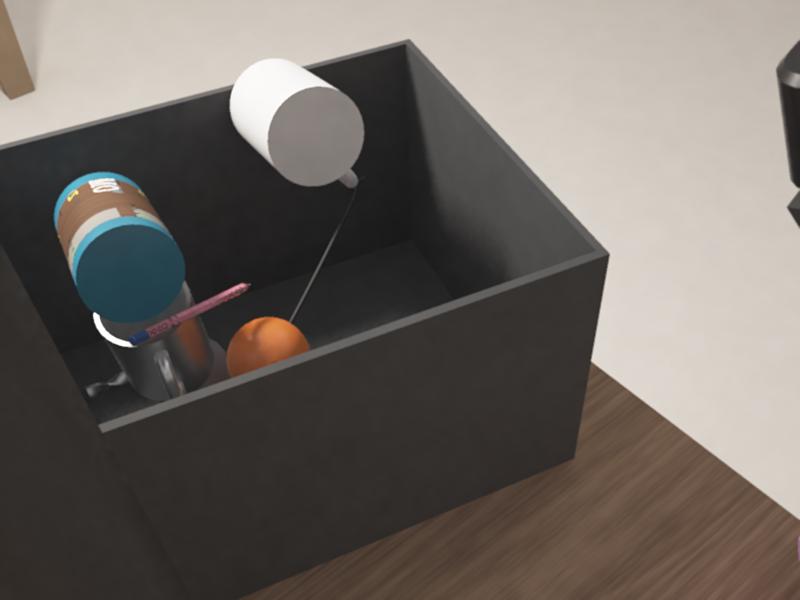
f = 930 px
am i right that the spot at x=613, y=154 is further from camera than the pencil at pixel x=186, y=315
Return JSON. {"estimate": true}
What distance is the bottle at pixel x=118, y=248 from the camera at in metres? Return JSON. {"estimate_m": 0.58}
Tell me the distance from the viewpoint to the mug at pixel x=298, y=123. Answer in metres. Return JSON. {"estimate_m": 0.66}
